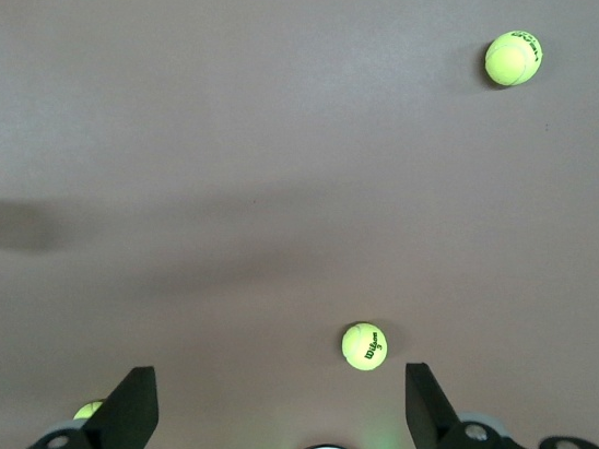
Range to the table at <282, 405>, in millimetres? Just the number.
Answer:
717
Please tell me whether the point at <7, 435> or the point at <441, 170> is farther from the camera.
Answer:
point at <7, 435>
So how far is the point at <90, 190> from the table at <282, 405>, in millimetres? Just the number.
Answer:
465
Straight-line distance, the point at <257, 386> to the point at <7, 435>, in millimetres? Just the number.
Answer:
459
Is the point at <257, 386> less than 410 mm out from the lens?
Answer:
no
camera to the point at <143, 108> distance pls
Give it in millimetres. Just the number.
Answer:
608
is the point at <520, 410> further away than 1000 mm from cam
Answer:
no
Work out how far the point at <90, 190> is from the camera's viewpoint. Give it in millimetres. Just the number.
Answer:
643
